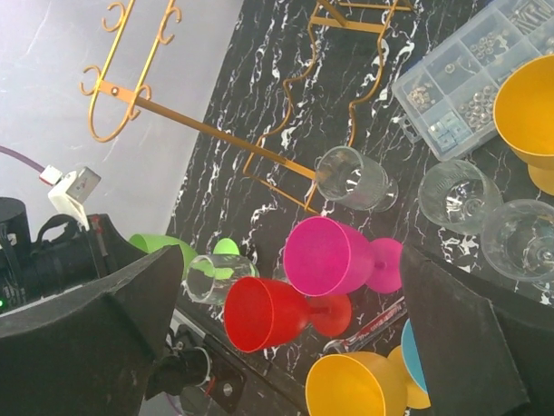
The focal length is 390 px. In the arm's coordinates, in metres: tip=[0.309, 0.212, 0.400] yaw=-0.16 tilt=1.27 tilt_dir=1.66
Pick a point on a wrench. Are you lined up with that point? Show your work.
Wrench: at (373, 325)
Spot straight below the gripper: (505, 300)
Offset right in the picture ≈ -0.166 m
Offset up in the picture ≈ -0.025 m
Picture right, in the arm's axes = (cos(yaw), sin(yaw)) = (cos(-0.16), sin(-0.16)) = (0.987, -0.159)
Picture up, in the arm's axes = (-sin(yaw), cos(yaw)) = (0.159, 0.987)
Move = offset right × picture right + offset up × picture up = -0.166 × (0.987, -0.159) + (-0.025) × (0.159, 0.987) = (-0.168, 0.002) m
Goal = tip + move = (0.309, 0.212) + (-0.168, 0.002) = (0.141, 0.214) m
Distance to move = √((-0.168)² + 0.002²) = 0.168 m
Lined up (within 0.02 m)? 0.168 ≥ 0.02, so no
